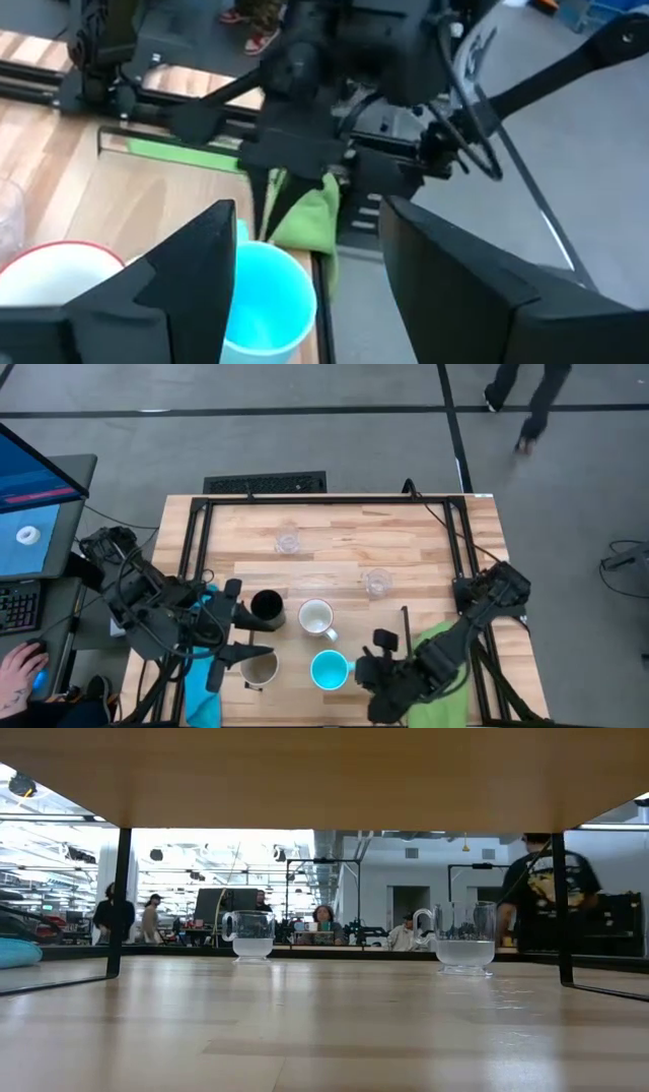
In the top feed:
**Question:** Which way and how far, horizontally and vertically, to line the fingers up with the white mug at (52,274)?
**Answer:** Left: 14.1 cm / down: 11.8 cm

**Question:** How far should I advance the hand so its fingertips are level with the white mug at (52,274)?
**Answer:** Approximately 13.5 cm

